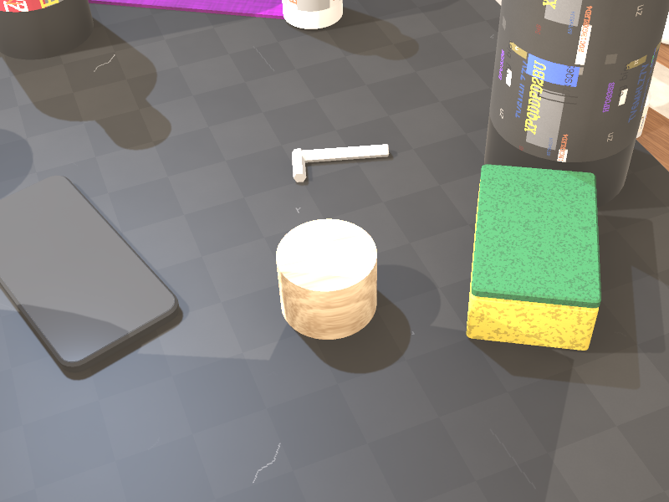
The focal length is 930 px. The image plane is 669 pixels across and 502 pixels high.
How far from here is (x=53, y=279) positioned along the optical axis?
522 mm

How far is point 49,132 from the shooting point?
0.628 m

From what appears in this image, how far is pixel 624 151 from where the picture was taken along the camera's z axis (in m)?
0.540

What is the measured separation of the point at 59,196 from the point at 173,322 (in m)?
0.125

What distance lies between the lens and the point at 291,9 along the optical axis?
697mm

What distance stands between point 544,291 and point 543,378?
0.153 feet

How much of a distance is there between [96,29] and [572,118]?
386 millimetres

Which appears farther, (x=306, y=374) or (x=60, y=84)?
(x=60, y=84)

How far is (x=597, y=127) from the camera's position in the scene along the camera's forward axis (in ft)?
1.684

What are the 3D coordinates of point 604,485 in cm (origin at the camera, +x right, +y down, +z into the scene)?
(12.5, 10.8, 43.2)

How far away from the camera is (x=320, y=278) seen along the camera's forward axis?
18.73 inches

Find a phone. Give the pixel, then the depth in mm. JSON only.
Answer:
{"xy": [76, 275], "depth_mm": 524}

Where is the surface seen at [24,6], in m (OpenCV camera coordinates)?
(-0.218, -0.172, 0.658)

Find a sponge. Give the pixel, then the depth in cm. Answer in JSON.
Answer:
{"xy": [535, 258], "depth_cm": 47.9}

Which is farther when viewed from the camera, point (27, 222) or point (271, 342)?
point (27, 222)

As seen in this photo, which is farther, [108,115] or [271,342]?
[108,115]

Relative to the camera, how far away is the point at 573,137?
1.699 feet

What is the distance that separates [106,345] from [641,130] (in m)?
1.761

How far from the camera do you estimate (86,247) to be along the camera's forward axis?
1.769ft
